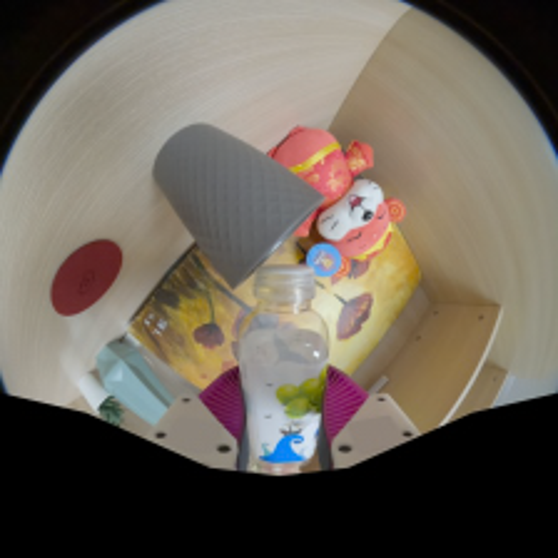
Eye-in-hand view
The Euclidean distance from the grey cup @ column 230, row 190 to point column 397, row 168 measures 335mm.
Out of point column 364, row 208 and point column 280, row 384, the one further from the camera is point column 364, row 208.
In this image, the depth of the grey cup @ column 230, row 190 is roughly 105mm.
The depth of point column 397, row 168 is 301mm.
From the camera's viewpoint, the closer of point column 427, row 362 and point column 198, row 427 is point column 198, row 427.
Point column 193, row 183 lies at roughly 109mm from the camera.
